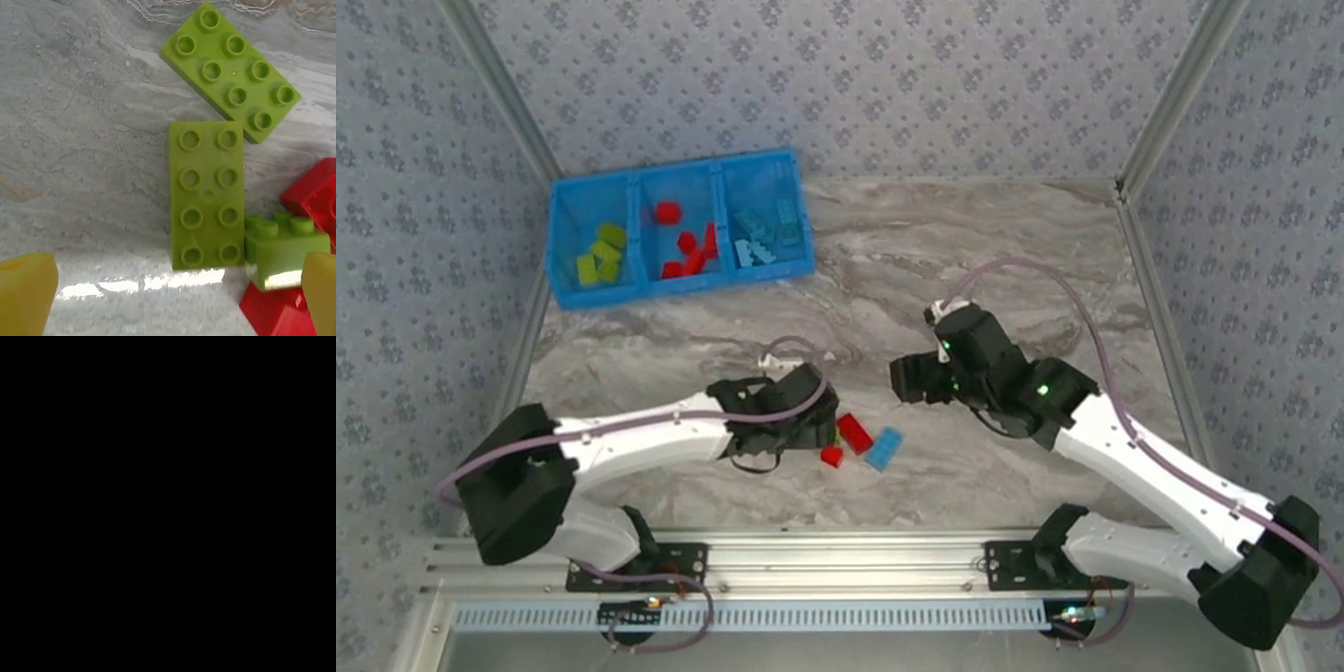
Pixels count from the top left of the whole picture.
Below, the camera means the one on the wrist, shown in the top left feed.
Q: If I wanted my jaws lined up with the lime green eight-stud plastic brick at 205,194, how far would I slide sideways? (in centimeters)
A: right: 1.1 centimeters
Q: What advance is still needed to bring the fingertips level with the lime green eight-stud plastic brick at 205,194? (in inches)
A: 1.4 inches
